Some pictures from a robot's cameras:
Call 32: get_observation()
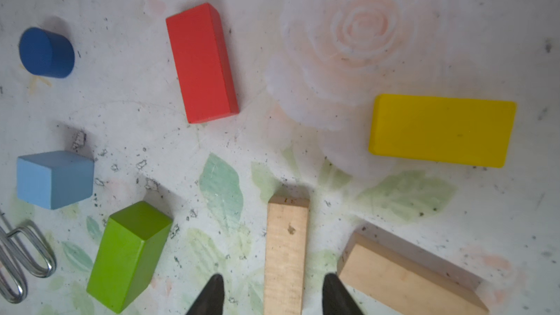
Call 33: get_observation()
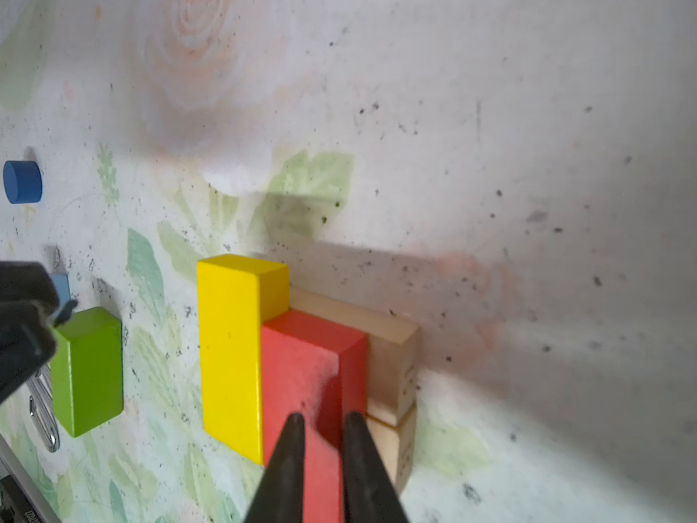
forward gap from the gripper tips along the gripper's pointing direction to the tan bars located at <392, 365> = 1.3 cm.
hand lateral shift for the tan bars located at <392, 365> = 2.1 cm to the right.
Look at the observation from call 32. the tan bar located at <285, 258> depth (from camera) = 14.5 cm.
